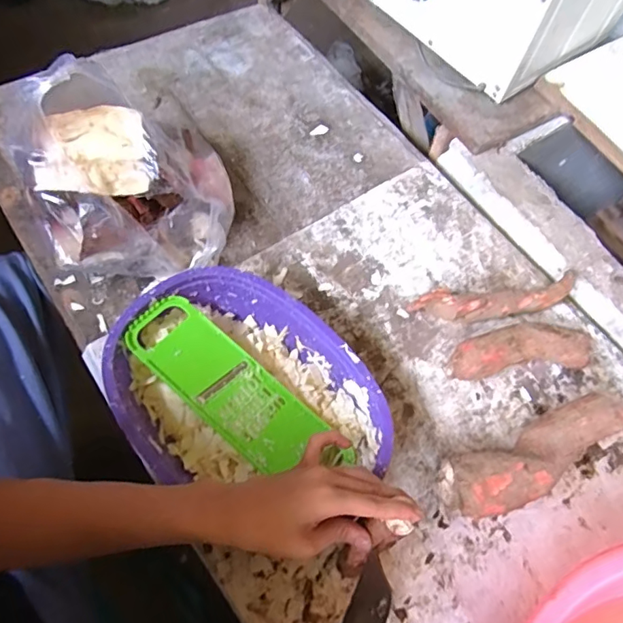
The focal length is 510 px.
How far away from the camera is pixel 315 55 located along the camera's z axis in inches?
34.06

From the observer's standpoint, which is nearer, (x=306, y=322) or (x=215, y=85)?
(x=306, y=322)

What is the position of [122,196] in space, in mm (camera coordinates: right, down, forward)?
(-207, -126, 557)

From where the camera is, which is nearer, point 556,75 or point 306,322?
point 306,322

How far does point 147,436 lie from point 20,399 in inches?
6.96

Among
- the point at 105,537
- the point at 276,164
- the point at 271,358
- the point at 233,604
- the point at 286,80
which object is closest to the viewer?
the point at 105,537

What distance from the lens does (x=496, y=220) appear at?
29.25 inches

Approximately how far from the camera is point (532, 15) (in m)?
0.664

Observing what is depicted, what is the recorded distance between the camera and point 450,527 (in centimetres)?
53.6

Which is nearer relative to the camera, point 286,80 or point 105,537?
point 105,537

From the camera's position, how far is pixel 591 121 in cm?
75.9

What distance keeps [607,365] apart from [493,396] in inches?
6.32

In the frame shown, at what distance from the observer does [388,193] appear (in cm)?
73.0

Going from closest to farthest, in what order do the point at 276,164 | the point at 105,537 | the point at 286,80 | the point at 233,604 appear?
the point at 105,537 < the point at 233,604 < the point at 276,164 < the point at 286,80

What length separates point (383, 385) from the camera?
0.602 metres

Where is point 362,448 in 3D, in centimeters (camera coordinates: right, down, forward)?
(5.3, 14.2, 52.8)

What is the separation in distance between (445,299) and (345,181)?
236 millimetres

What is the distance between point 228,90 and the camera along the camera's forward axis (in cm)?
80.3

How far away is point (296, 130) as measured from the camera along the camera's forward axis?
30.58 inches

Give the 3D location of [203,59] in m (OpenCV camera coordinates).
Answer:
(-0.177, -0.411, 0.831)

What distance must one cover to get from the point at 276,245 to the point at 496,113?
405 mm

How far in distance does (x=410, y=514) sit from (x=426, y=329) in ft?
0.862

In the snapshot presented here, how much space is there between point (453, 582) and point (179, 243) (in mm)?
478
